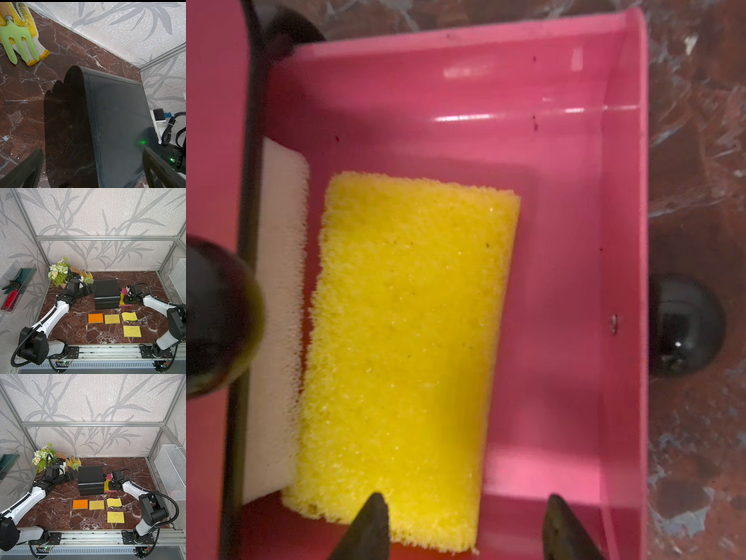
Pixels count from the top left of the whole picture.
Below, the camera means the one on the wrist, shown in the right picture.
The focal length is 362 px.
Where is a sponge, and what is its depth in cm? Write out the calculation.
Pixel: (410, 358)
Edge pixels: (308, 348), (492, 373)
Size in the image = √((492 - 308)² + (373 - 348)²) = 186 px
True size ≈ 6.6 cm
Depth = focal length × true size / size in the image = 362 × 6.6 / 186 = 12.8 cm
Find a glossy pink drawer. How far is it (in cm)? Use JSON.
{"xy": [570, 202], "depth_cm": 13.7}
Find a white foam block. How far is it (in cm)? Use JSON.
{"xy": [279, 313], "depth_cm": 11.9}
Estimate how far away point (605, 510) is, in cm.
12.8
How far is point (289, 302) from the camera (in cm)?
12.3
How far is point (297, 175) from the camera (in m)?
0.126
